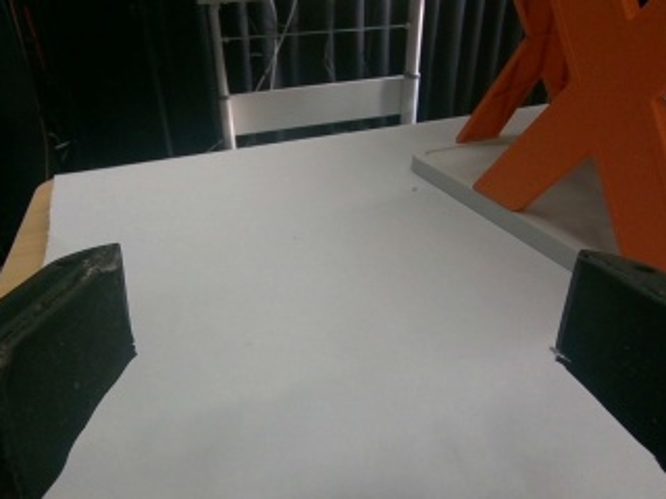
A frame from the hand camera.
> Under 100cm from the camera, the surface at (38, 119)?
Nope.
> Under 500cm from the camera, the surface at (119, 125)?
Yep.
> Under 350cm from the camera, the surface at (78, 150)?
Yep.
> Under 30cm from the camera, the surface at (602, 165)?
Yep.
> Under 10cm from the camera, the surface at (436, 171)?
Nope.
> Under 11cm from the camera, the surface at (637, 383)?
Yep.
